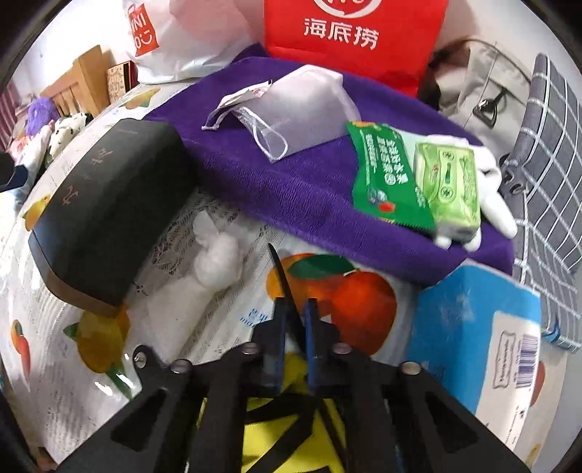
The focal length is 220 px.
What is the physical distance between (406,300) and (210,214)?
14.7 centimetres

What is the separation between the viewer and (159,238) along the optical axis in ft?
0.460

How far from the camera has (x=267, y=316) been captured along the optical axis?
125 mm

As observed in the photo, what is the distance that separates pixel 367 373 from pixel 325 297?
0.230 ft

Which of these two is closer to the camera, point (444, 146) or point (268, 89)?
point (444, 146)

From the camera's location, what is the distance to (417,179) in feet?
0.466

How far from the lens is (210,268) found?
4.64 inches

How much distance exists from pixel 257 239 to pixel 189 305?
6.0 cm

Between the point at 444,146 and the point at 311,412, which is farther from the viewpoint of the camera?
the point at 444,146

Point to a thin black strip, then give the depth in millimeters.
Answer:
(282, 277), 129 millimeters

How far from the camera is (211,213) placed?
0.495 ft

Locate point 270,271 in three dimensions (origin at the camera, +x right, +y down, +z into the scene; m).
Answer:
(-0.015, 0.014, 0.136)

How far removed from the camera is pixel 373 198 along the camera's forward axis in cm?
13.0

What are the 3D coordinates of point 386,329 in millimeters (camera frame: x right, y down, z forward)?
(56, 50, 124)

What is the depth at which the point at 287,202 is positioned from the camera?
0.398ft

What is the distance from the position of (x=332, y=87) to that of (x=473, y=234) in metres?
0.181

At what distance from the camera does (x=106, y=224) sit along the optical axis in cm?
8.7
